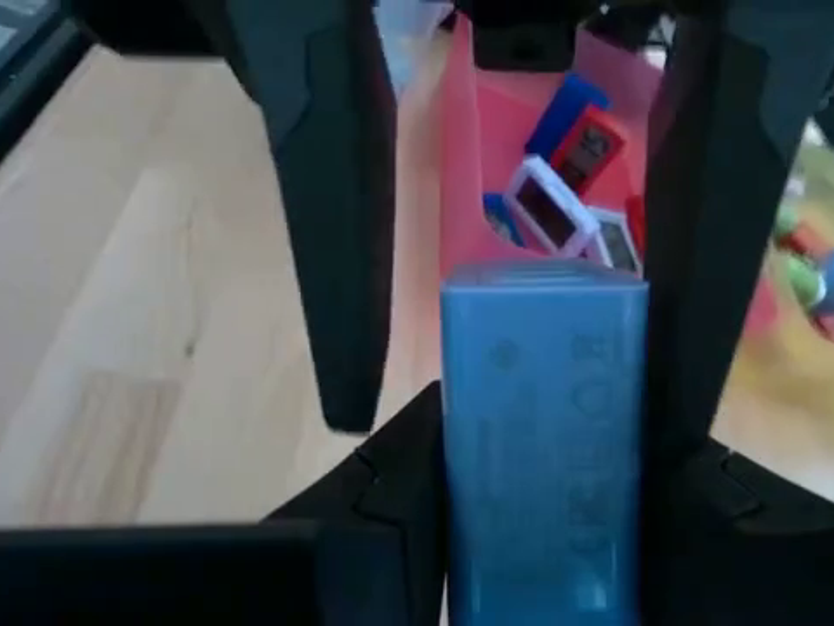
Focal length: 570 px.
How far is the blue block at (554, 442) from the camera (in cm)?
7.4
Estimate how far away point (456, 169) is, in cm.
31.2
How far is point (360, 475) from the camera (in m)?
0.068
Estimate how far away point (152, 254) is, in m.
0.245
